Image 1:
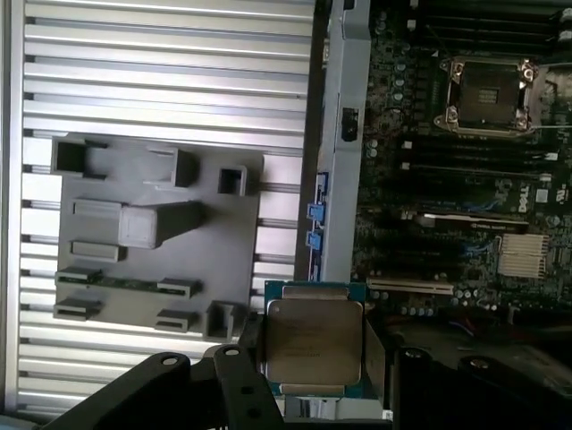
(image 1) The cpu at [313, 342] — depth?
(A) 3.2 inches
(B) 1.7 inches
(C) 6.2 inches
(C)
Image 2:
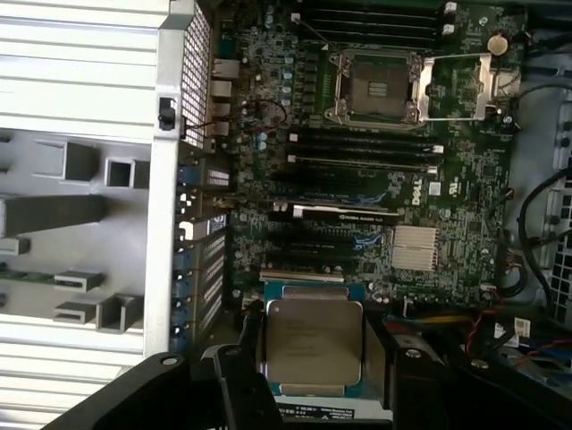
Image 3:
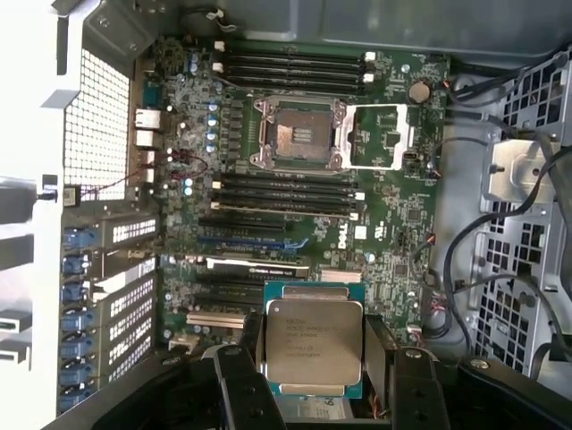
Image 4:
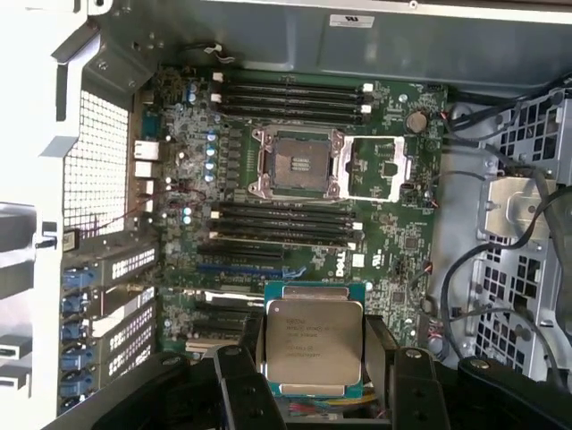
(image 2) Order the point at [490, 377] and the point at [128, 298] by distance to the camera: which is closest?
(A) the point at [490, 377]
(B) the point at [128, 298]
(A)
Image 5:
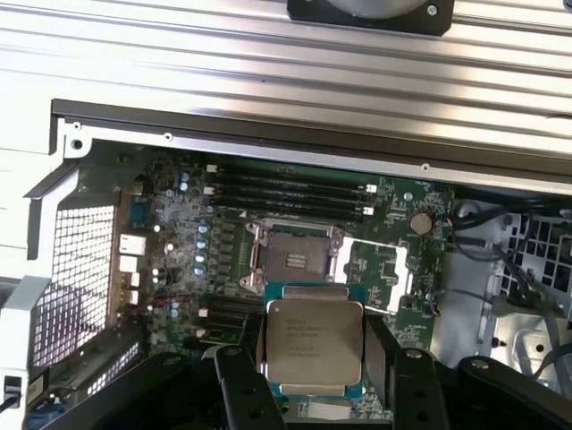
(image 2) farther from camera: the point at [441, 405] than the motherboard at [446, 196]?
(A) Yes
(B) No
(B)
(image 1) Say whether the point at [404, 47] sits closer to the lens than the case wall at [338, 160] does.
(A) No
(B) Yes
(A)
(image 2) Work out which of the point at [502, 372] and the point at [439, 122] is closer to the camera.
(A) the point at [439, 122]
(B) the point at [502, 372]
(B)
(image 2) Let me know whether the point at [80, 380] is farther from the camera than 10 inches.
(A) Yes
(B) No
(A)
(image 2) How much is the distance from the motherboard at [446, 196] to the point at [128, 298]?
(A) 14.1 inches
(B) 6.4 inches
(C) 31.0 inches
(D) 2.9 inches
(A)
